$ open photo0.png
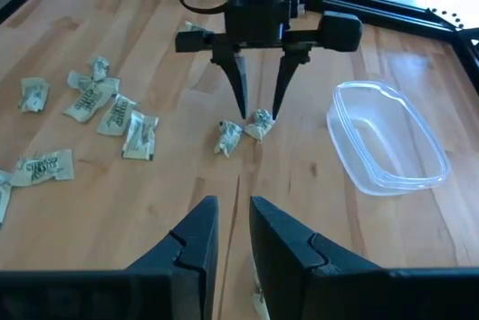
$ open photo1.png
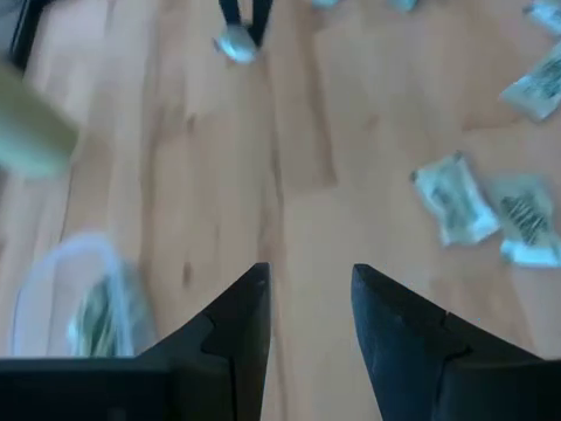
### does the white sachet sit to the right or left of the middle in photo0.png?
Left.

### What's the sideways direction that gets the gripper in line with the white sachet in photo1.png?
Right.

